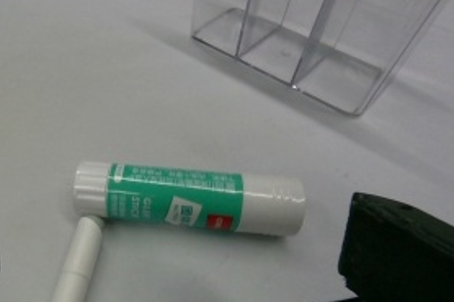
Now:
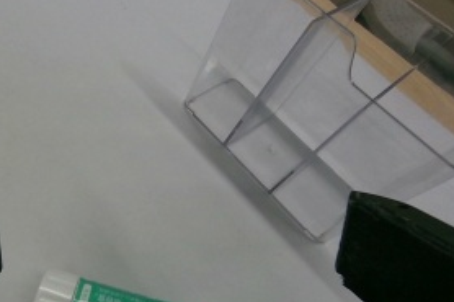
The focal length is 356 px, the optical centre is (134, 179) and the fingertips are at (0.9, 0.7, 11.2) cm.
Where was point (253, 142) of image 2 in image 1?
[266, 51]
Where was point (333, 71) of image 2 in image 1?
out of view
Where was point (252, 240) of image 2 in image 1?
[281, 126]
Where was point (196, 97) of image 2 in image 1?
[201, 28]
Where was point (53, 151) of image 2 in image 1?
[77, 91]
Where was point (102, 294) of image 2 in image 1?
[135, 168]
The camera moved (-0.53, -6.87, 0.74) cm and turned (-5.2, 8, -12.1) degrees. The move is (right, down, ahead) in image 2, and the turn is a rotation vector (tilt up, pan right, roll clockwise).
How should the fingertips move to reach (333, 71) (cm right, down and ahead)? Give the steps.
In image 1: out of view, so can't triangulate
Depth ~ 15.9 cm
Right of the camera = (x - centre x) * depth / focal length = (333 - 134) * 15.9 / 356 = 8.9 cm
Down from the camera = (y - centre y) * depth / focal length = (71 - 179) * 15.9 / 356 = -4.8 cm
From the fingertips = (right, down, depth) - fingertips = (8.9, -4.8, 15.9) - (0.9, 0.7, 11.2) = (8.0, -5.5, 4.7) cm
Between the fingers? no
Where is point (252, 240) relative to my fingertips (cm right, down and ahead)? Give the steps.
In image 1: (281, 126)
Lens distortion: small
With the camera's turn undone = (281, 126) rotated by (5.2, -8, 12.1) degrees = (238, 122)
Disparity in y = 122 - 240 = -118 px
Pixels from centre = 122 - 179 = -57 px
Depth = (focal length * move down - pixels from centre * move ahead) / disparity = (356 * (-6.87) - (-57) * 0.74) / (-118) = (-2445.72 - (-42.18)) / (-118) = -2403.54 / (-118) = 20.4 cm
Right of the camera = (x - centre x) * depth / focal length = (252 - 134) * 20.4 / 356 = 6.8 cm
Down from the camera = (y - centre y) * depth / focal length = (240 - 179) * 20.4 / 356 = 3.5 cm
From the fingertips = (right, down, depth) - fingertips = (6.8, 3.5, 20.4) - (0.9, 0.7, 11.2) = (5.9, 2.8, 9.2) cm
Between the fingers? no
